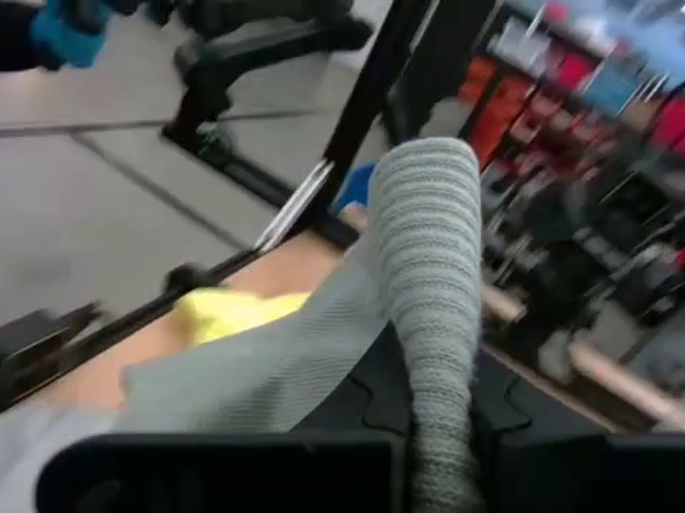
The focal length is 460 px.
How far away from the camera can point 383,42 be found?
0.588m

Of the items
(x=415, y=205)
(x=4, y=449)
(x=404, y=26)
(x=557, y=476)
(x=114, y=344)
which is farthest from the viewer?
(x=404, y=26)

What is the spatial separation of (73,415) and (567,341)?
599mm

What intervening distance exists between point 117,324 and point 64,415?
0.120 m

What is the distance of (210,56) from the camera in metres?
0.683

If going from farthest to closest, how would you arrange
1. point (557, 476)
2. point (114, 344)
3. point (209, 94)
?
point (209, 94), point (114, 344), point (557, 476)

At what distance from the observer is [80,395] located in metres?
0.350

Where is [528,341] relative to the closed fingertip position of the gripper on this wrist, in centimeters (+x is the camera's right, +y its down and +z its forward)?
(24.8, 10.2, 53.1)

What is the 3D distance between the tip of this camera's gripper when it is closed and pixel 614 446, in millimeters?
75

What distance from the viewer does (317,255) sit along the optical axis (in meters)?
0.671

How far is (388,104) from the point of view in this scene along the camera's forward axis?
2.015 ft

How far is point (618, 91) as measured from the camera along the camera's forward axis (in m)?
2.439

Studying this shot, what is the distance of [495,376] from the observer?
0.238ft

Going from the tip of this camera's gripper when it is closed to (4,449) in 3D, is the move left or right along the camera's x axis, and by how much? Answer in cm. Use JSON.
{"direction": "left", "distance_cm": 21.9}

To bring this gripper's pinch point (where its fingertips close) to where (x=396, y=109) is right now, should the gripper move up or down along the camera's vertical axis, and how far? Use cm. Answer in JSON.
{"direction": "up", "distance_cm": 21.9}

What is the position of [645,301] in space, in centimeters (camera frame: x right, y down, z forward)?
(26.7, 4.0, 38.6)

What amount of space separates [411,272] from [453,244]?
0.033 ft

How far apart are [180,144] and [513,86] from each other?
2338 millimetres

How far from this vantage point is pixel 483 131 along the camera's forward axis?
258.5 centimetres

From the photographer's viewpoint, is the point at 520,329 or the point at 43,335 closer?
the point at 43,335

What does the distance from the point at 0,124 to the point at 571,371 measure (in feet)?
8.659

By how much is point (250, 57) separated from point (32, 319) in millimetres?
550

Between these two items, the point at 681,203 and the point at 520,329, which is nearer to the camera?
the point at 681,203

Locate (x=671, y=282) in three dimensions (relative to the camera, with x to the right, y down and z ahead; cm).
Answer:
(29.0, 2.3, 38.5)

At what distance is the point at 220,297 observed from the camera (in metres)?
0.441

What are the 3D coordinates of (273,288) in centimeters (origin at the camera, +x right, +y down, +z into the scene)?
(-8.2, 3.9, 56.1)

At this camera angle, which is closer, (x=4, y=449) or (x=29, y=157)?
(x=4, y=449)
